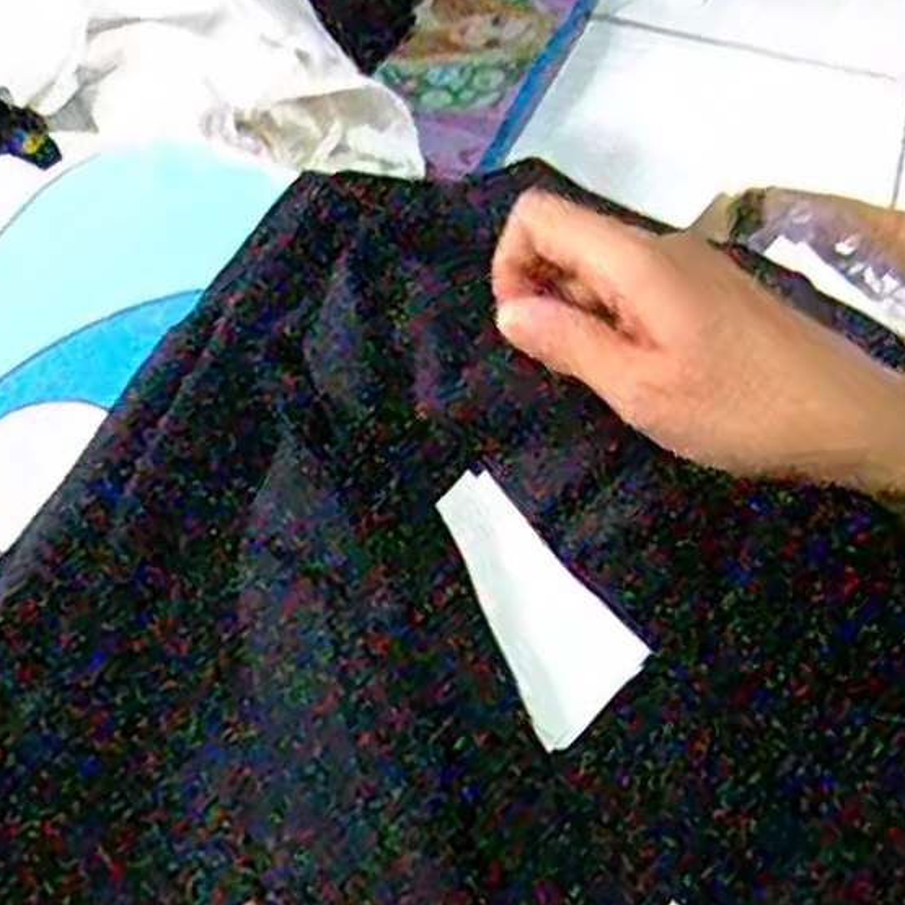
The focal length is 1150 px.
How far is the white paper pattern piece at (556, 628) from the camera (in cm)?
38.9
